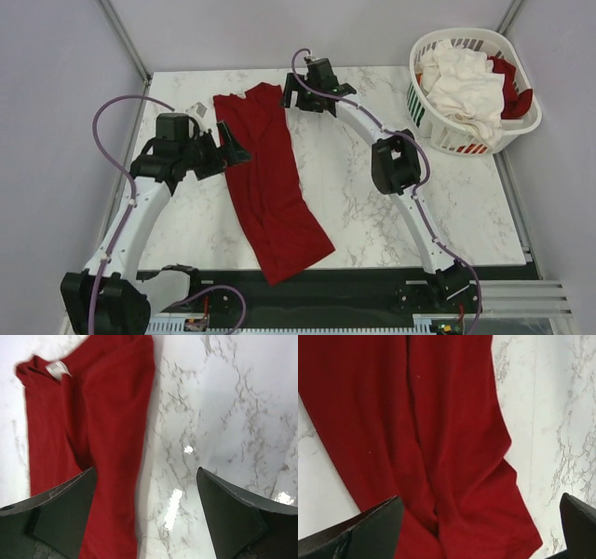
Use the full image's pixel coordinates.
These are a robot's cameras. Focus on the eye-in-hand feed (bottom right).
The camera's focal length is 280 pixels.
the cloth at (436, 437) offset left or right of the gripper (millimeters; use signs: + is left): 49
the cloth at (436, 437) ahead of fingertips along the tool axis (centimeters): 14.0
